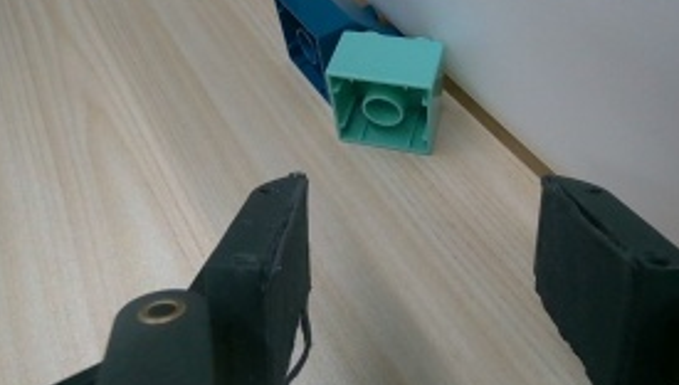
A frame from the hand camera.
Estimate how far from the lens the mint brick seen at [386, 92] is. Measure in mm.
158mm
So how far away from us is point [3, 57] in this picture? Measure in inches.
9in
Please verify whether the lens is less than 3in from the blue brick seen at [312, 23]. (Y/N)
N
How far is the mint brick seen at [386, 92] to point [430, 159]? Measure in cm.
3cm
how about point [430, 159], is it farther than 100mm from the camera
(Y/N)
Y
